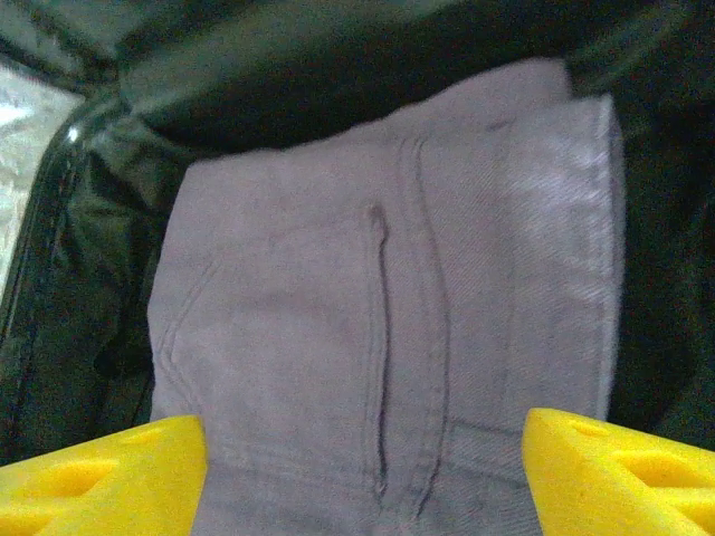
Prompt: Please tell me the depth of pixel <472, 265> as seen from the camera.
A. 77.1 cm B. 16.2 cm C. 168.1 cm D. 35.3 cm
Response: B. 16.2 cm

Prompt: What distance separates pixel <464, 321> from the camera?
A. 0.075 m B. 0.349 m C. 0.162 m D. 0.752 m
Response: C. 0.162 m

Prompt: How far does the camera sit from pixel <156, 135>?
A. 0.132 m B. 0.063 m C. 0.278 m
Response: C. 0.278 m

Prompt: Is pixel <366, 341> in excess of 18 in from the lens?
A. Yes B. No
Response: B. No

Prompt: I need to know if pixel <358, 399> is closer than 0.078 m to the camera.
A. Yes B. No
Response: B. No

